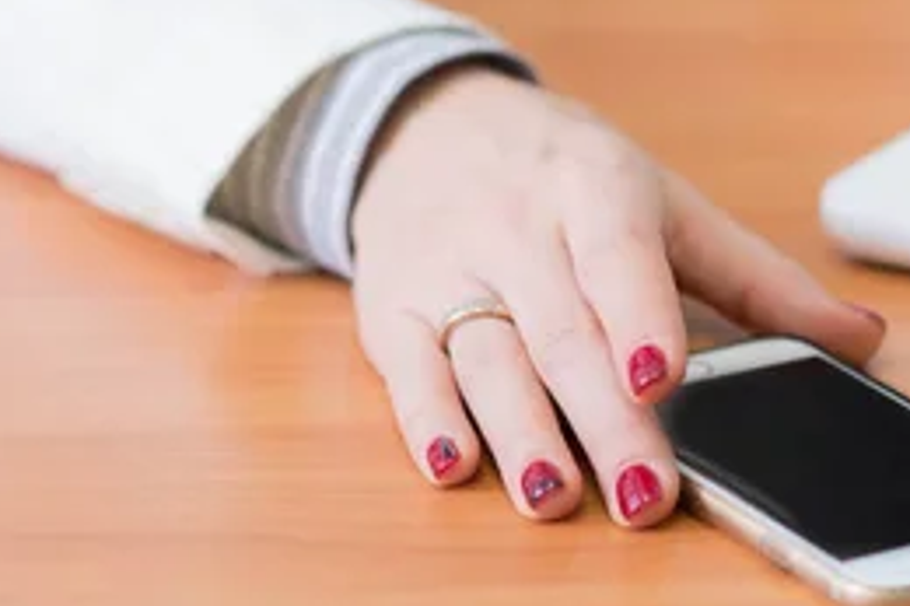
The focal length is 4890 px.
1. Say the depth of the striped shirt cuff at (337, 141). A rough figure will do.
That's 1.4 meters.
2. What's the depth to the smartphone? A rough figure will do.
It's 1.2 meters away.
3. Distance of the spot at (880, 47) from the lens? A rough figure will do.
Depth: 1.6 meters.
